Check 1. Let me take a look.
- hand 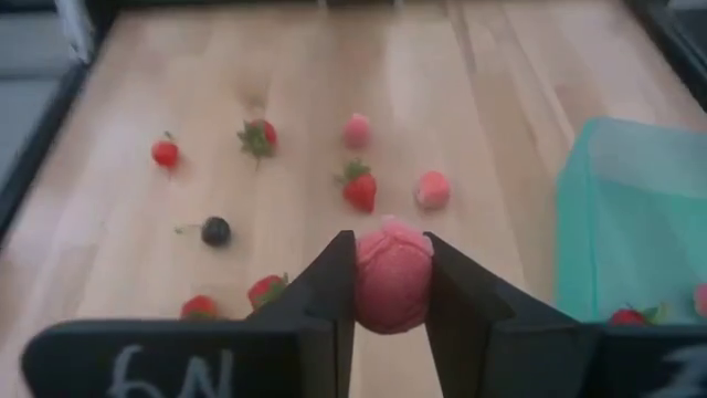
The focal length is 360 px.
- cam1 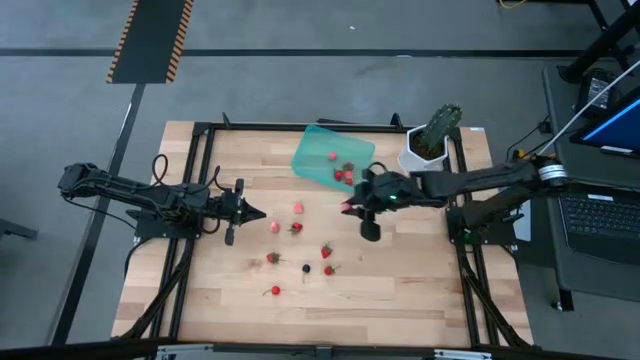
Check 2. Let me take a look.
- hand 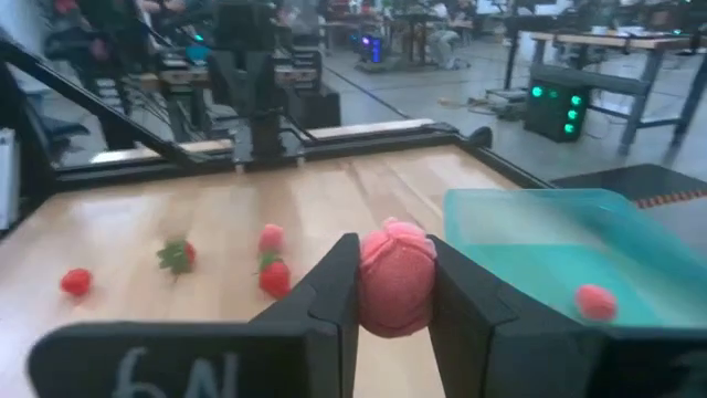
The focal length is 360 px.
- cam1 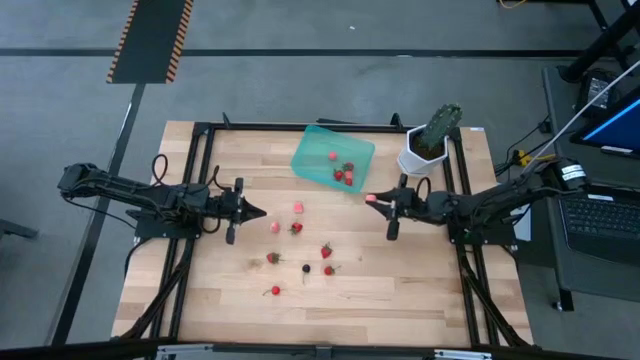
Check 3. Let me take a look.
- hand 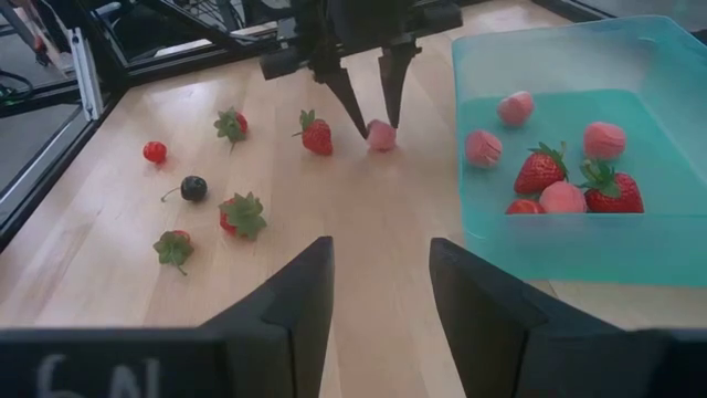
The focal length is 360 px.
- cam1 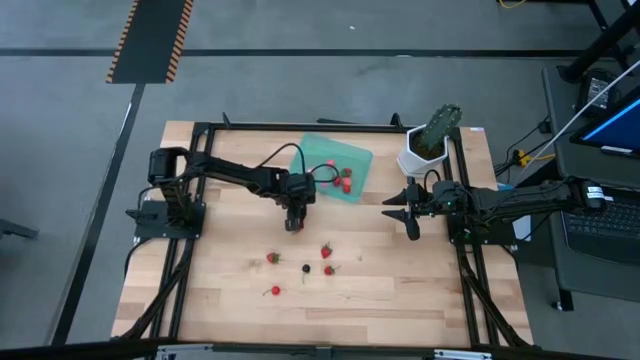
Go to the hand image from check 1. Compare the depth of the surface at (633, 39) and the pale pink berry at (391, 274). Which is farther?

the surface at (633, 39)

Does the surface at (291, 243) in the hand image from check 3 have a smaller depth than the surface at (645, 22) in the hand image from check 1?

yes

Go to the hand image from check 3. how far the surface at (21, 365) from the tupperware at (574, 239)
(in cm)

22.7 centimetres

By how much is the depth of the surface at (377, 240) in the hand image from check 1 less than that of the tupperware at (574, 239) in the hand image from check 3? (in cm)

10.7 centimetres

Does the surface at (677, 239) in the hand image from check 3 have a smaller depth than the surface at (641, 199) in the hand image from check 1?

yes

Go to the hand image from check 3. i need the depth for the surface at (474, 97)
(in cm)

40.5 centimetres

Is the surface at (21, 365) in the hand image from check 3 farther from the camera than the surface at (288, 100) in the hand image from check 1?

no

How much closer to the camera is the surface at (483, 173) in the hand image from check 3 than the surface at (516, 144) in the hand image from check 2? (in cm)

283.4 centimetres

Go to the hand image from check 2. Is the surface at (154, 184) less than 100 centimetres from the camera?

yes

